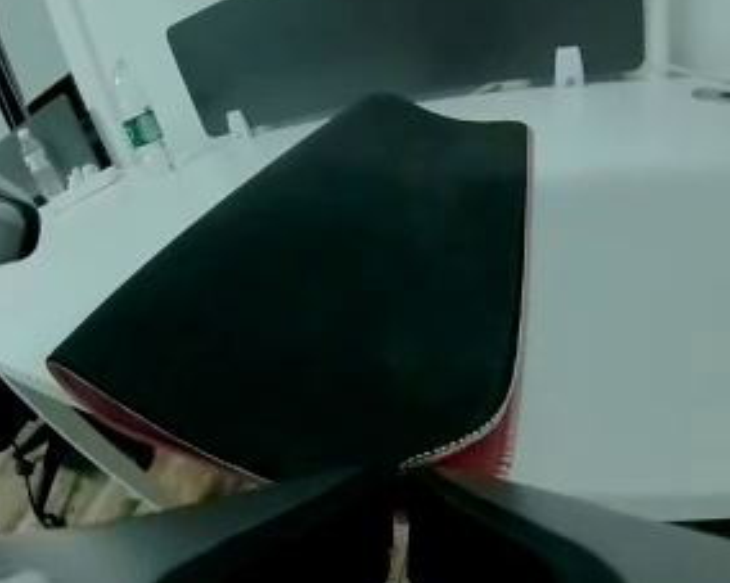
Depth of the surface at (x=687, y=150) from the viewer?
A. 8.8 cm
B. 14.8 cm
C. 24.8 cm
C
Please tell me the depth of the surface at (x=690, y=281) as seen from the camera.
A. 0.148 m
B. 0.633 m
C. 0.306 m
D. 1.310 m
A
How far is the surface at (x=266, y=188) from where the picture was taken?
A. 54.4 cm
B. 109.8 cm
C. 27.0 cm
C
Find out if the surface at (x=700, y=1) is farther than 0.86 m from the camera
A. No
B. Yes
A
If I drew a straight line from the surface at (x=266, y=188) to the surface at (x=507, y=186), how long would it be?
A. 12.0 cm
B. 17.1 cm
B
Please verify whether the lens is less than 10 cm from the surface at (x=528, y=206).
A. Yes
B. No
B
